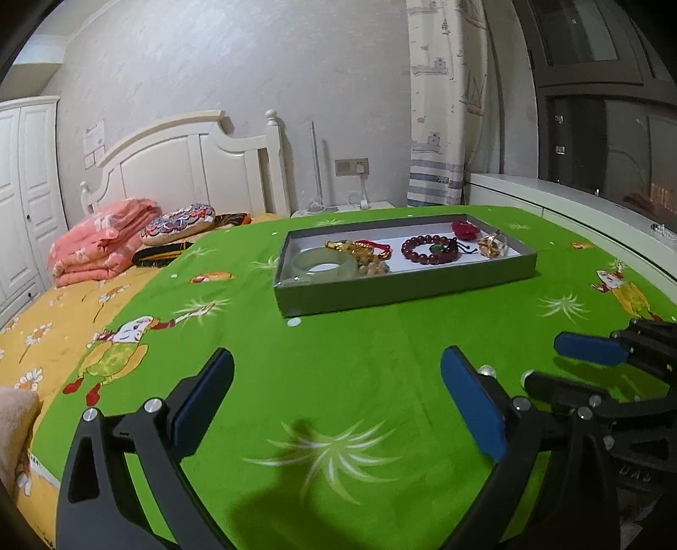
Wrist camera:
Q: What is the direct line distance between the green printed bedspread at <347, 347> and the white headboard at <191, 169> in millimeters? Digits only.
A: 1418
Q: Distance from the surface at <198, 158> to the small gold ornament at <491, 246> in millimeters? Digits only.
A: 1404
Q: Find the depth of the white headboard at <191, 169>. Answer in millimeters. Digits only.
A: 1169
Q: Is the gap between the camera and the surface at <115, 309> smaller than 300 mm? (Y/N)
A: N
